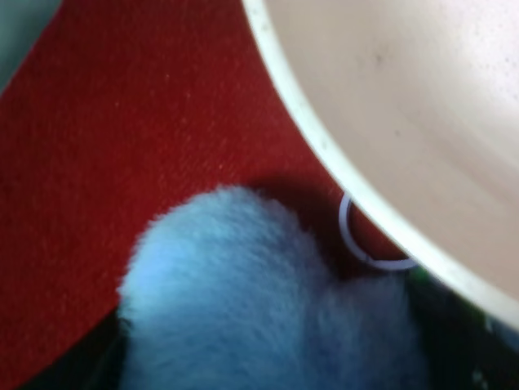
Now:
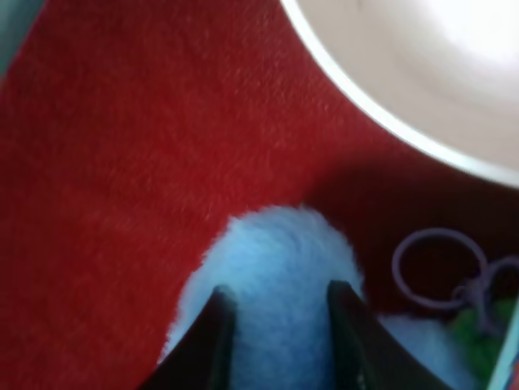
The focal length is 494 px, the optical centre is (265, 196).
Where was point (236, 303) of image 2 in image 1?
moved
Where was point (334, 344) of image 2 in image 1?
on the gripper
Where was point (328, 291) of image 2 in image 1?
on the gripper
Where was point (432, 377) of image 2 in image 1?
on the gripper
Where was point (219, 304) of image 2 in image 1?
on the gripper
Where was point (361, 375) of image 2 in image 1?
on the gripper
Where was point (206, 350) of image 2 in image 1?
on the gripper
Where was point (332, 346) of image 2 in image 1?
on the gripper
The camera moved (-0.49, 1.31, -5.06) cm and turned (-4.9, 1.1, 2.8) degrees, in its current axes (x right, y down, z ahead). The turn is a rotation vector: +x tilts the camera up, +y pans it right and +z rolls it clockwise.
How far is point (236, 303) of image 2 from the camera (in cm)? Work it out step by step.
Same point in image 1: it moved, so can't triangulate
Depth by eye ~ 10.7 cm
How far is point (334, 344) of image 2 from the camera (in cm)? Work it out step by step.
Same point in image 1: it moves with the camera, so can't triangulate
Depth by eye ~ 10.8 cm
